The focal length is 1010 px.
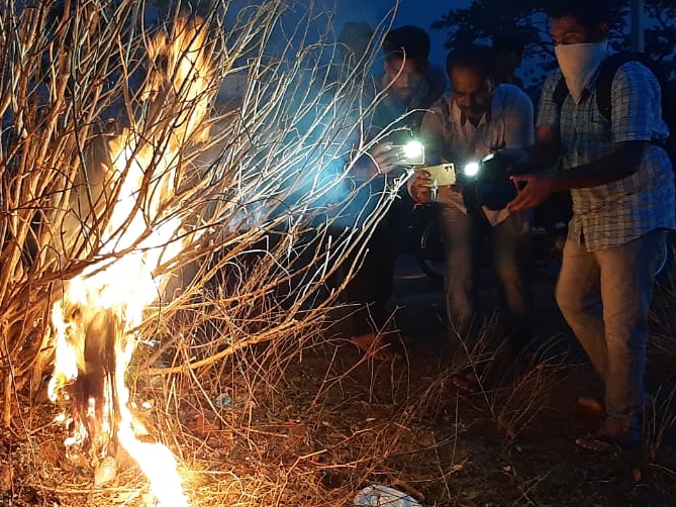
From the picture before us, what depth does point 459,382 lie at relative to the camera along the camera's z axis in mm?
4480

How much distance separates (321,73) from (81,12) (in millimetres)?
1496

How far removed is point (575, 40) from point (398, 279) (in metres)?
5.52

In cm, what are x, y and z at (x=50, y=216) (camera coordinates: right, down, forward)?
(-101, -13, 351)

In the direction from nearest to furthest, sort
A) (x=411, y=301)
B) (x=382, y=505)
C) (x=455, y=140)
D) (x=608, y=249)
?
(x=382, y=505) < (x=608, y=249) < (x=455, y=140) < (x=411, y=301)

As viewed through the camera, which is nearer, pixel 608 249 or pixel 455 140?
pixel 608 249

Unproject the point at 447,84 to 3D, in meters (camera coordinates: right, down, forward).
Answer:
(0.59, -0.92, 5.59)

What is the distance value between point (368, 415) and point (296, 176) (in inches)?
42.6

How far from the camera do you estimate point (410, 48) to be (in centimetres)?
535

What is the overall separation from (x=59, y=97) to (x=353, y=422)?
181cm

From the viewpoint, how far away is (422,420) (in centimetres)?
425

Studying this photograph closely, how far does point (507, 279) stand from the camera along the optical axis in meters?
5.07

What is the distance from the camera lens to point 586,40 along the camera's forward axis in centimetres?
397

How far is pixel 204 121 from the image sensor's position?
3.49 m

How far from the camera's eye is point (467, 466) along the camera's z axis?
3825 millimetres

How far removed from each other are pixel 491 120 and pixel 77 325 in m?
2.51

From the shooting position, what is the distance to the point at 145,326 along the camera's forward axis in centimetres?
355

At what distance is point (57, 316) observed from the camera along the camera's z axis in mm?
3393

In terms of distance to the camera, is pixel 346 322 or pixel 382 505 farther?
pixel 346 322

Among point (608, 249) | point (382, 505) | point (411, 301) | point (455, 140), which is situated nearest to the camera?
point (382, 505)

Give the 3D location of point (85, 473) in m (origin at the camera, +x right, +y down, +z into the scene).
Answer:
(-0.84, 0.73, 3.33)

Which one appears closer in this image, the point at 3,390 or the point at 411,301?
the point at 3,390

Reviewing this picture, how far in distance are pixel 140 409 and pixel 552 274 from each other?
593 centimetres
